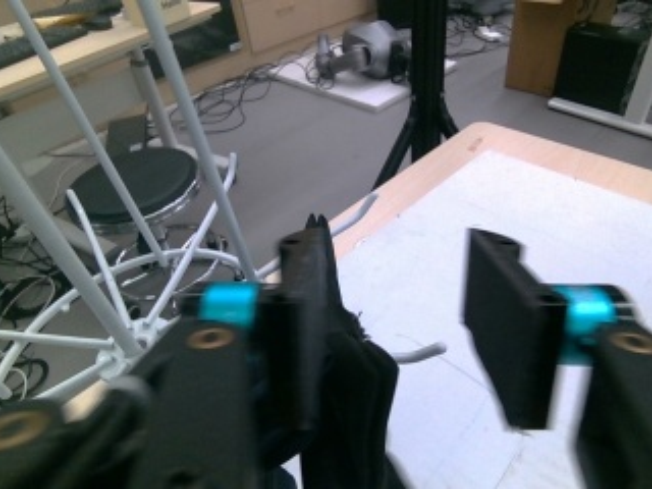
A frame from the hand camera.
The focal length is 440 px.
Prompt: From the bench located at <634, 194>, how far is pixel <245, 198> in metres?
Response: 1.41 m

Prompt: In the actual world, pixel <168, 166> is how far from pixel <194, 47> in metres?
Response: 1.67 m

Prompt: The bench located at <634, 194> is less than 0.3 m from camera, true? Reply YES or NO.
Response: NO

Prompt: am i right that pixel <402, 418> is further from camera than pixel <547, 74>
Reply YES or NO.
Response: NO

Prompt: Quick one: depth of pixel <644, 243> in metres?
Response: 0.44 m

Prompt: Can you tell how far pixel <245, 198> is from the camera in metres?
Response: 1.75 m

Prompt: Compute the depth of pixel <133, 117> in camera coordinates. Report lengths in metres.
Response: 2.29 m

Prompt: Kindly provide the distance between pixel <133, 117> and pixel <644, 243>. Report lengths in metres.
Response: 2.35 m

